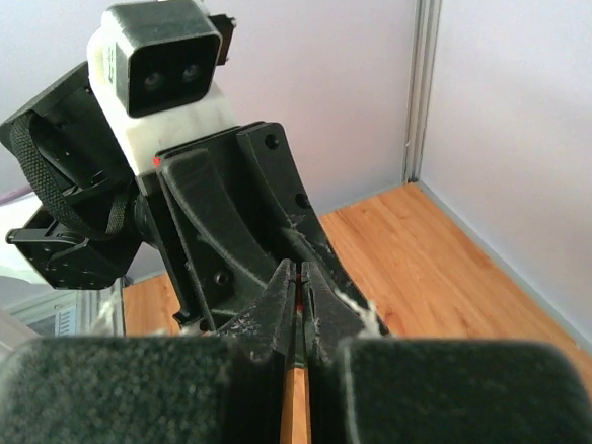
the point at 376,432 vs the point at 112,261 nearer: point at 376,432
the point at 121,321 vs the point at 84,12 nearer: point at 84,12
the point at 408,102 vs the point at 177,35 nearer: point at 177,35
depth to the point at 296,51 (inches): 27.7
